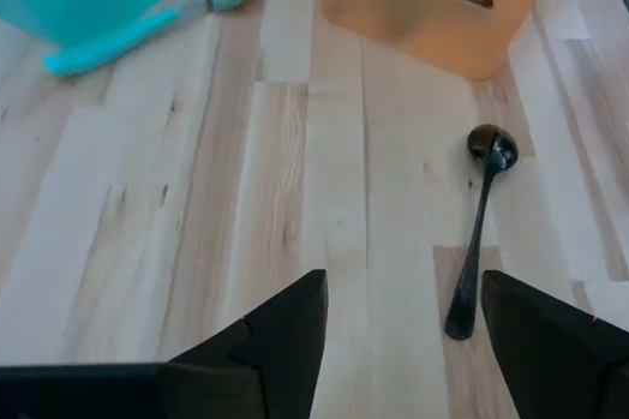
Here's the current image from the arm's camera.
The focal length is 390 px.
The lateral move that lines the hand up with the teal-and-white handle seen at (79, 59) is 236 mm to the left.
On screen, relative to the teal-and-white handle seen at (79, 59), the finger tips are lower.
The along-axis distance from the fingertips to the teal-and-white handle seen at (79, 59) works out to 225 mm.
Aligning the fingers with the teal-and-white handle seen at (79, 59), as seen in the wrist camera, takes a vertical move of 70 mm up.
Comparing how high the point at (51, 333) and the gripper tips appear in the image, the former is lower.
